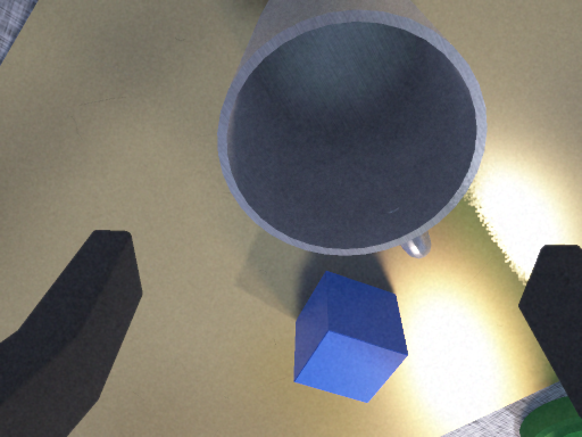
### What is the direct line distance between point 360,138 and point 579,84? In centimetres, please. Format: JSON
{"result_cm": 11.4}

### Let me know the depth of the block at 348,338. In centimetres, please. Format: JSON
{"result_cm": 27.5}

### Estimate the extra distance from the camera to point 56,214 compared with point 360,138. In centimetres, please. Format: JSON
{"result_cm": 5.6}

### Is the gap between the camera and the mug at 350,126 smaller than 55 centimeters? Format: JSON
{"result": true}

